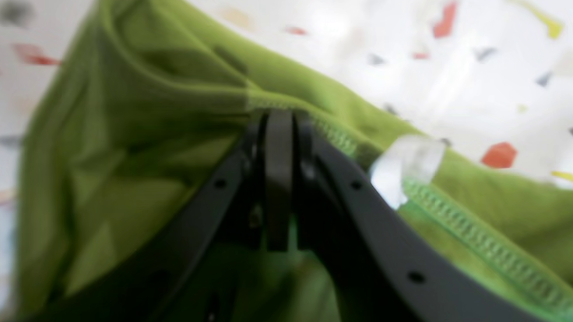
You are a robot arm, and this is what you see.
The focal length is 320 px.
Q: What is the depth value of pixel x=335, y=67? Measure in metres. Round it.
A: Roughly 0.12 m
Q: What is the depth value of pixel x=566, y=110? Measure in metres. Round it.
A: Roughly 0.13 m
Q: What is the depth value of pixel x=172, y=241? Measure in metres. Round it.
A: Roughly 0.07 m
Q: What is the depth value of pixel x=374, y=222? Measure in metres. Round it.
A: Roughly 0.07 m
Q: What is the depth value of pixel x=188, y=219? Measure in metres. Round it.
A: Roughly 0.07 m
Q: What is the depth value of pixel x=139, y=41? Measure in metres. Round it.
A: Roughly 0.10 m
